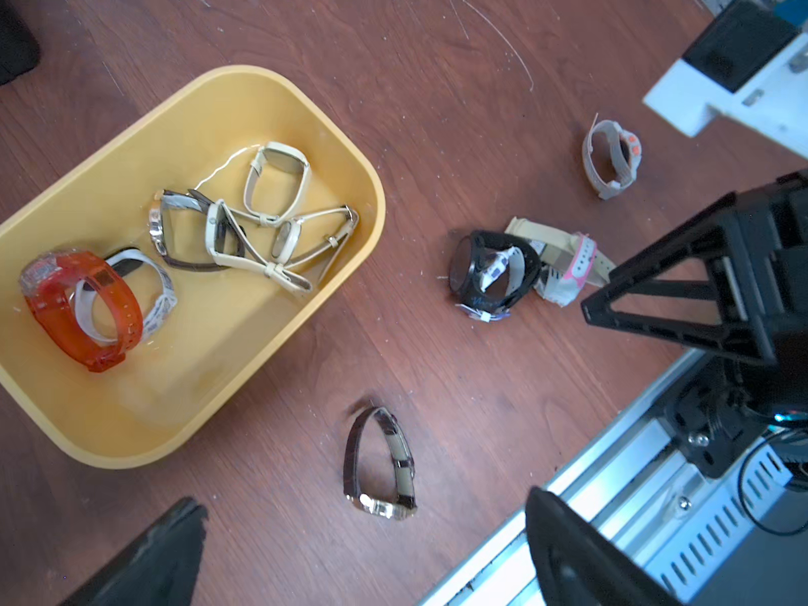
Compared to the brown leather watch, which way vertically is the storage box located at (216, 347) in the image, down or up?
up

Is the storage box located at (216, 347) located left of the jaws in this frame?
yes

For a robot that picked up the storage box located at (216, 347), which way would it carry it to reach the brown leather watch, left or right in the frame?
right

